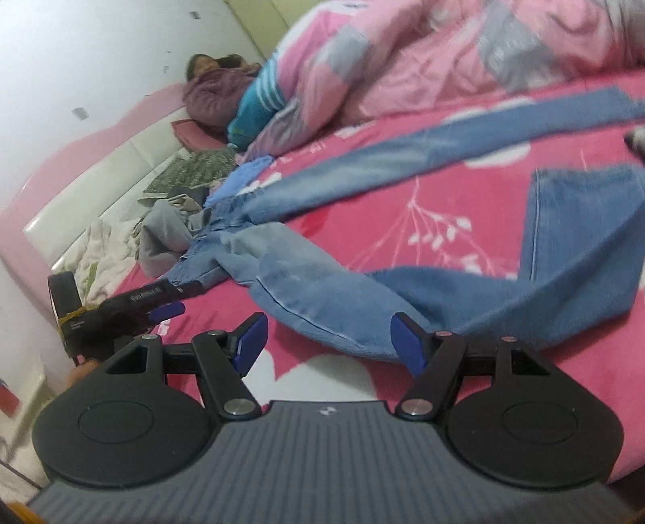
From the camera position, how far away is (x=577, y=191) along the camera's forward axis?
20.5cm

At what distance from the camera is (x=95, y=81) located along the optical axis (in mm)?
978

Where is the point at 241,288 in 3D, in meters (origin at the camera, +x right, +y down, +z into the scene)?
(-0.115, 0.050, 0.393)

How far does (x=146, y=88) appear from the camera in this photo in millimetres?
1230

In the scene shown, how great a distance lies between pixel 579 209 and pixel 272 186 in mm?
603

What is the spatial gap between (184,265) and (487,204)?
53.1 cm

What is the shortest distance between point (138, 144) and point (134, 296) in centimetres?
119.8

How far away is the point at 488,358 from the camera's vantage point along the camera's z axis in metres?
0.080

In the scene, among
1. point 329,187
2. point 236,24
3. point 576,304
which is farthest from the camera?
point 236,24

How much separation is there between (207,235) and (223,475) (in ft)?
2.081

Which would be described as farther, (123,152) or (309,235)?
(123,152)

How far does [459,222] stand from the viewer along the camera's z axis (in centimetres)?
27.5

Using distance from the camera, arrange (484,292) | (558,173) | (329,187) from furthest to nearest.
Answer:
(329,187) → (558,173) → (484,292)

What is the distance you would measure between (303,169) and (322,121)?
8.63 inches

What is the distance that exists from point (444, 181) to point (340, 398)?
0.915 feet

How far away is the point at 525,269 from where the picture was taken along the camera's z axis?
0.190 meters

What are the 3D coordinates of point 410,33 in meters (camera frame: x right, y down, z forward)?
(0.233, -0.610, 0.664)

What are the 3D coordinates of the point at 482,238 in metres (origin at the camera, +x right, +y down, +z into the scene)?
(0.136, -0.012, 0.242)

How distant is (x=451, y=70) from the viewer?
19.82 inches

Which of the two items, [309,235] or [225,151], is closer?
[309,235]

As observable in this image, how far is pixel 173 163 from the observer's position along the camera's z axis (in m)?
1.199

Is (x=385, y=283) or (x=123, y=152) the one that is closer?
(x=385, y=283)

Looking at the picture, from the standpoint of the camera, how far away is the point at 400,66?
641 millimetres
